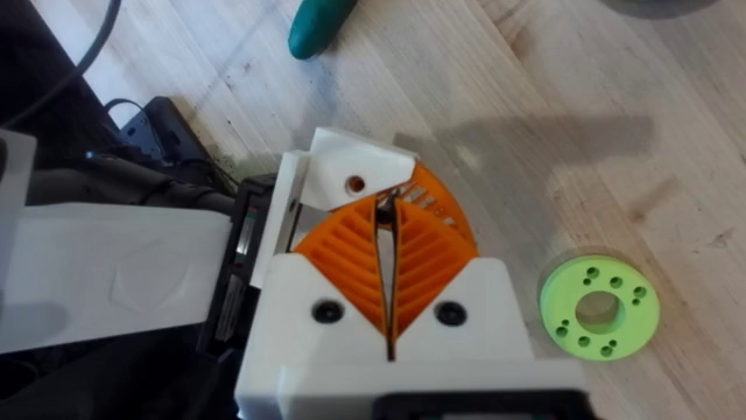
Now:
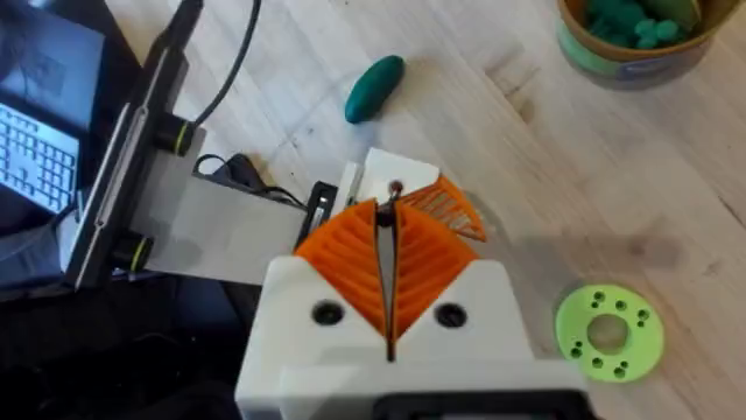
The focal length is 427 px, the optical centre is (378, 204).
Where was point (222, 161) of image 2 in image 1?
[137, 107]
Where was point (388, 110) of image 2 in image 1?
[345, 38]
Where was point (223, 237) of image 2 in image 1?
[101, 285]
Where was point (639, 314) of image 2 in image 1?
[635, 291]
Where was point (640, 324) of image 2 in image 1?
[635, 302]
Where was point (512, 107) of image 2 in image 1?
[503, 39]
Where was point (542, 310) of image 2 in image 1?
[526, 283]
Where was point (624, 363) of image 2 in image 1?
[612, 342]
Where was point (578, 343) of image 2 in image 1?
[565, 321]
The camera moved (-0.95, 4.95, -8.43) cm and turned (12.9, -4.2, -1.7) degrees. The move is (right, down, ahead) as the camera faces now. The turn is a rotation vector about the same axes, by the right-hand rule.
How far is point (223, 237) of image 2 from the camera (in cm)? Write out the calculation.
Match in image 1: (101, 285)
Lens distortion: small
Without the rotation = (101, 285) rotated by (-12.9, 4.2, 1.7) degrees = (123, 376)
Shift in y = 376 - 237 = 139 px
Pixels from centre = 376 - 204 = 172 px
Depth = (focal length * move down - pixels from centre * move ahead) / shift = (427 * 4.95 - 172 * (-8.43)) / 139 = (2113.65 - (-1449.96)) / 139 = 3563.61 / 139 = 25.6 cm
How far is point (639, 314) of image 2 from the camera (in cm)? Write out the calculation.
Match in image 1: (635, 291)
Lens distortion: small
Without the rotation = (635, 291) rotated by (-12.9, 4.2, 1.7) degrees = (699, 415)
Shift in y = 415 - 314 = 101 px
Pixels from centre = 415 - 204 = 211 px
Depth = (focal length * move down - pixels from centre * move ahead) / shift = (427 * 4.95 - 211 * (-8.43)) / 101 = (2113.65 - (-1778.73)) / 101 = 3892.38 / 101 = 38.5 cm
